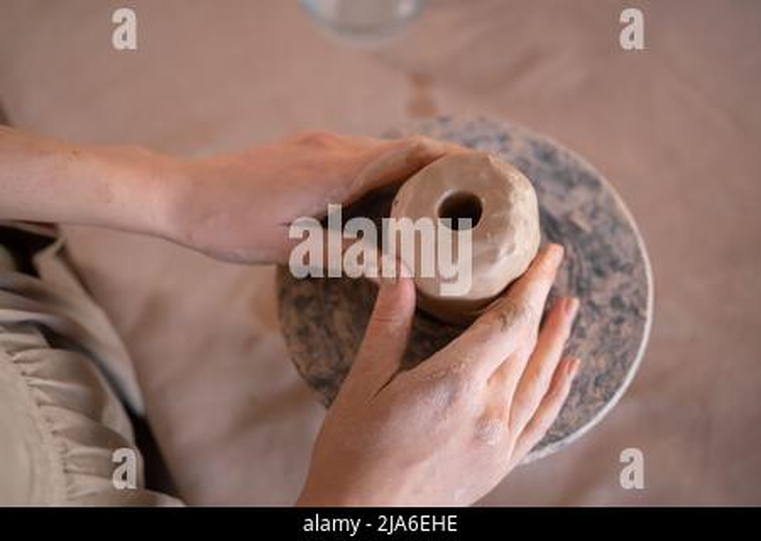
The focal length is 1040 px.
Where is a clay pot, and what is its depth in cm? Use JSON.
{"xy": [487, 230], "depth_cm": 52.2}
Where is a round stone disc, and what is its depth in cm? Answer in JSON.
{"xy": [579, 276], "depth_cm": 60.9}
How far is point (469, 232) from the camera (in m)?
0.524
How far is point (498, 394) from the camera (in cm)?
52.4
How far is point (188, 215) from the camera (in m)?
0.585
